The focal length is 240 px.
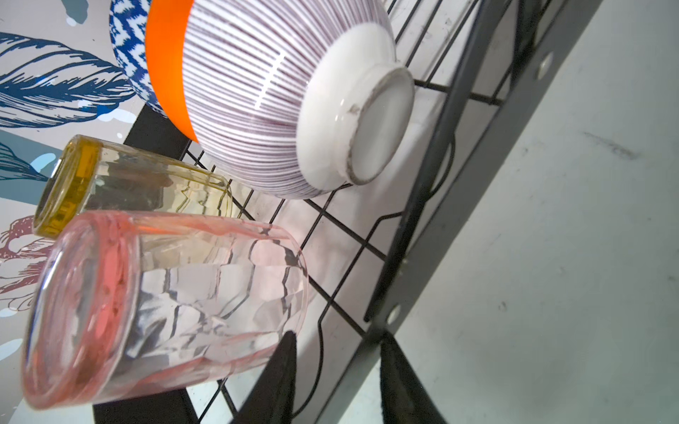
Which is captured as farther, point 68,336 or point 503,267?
point 503,267

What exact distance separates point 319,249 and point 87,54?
35.7 centimetres

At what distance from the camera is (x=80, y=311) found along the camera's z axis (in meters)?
0.080

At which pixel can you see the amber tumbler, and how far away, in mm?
[140,187], 154 mm

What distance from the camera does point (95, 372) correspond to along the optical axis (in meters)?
0.078

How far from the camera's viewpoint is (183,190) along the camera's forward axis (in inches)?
6.80

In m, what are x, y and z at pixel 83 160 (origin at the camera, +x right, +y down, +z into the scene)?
(-0.148, -0.026, 0.137)

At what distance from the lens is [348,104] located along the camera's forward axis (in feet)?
0.268

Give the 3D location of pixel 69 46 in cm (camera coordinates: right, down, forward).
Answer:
(-30.1, -16.9, 26.5)

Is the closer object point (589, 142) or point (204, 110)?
point (204, 110)

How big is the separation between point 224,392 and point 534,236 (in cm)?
21.8

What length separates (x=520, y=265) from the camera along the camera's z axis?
0.353 feet

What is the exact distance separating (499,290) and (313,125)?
4.21 inches

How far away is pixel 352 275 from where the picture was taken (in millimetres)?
147

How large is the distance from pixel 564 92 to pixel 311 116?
0.125 m

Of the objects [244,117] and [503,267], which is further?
[503,267]

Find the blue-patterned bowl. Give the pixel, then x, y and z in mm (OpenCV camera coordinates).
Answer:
(126, 48), at (-141, -100, 157)

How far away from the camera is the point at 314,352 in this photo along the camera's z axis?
14.6 cm

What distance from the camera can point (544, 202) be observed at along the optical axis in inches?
4.27
